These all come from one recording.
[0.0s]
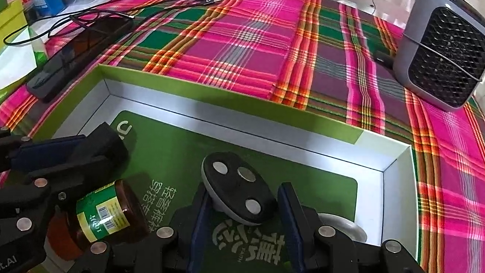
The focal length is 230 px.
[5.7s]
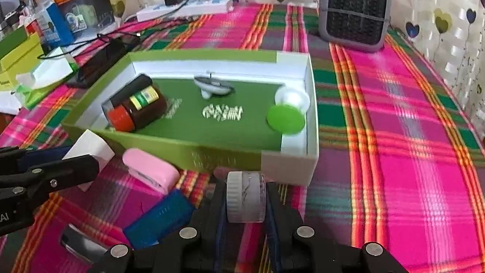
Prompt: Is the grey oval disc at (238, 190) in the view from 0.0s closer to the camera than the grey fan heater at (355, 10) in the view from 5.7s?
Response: Yes.

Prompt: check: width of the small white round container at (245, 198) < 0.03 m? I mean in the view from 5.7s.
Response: Yes.

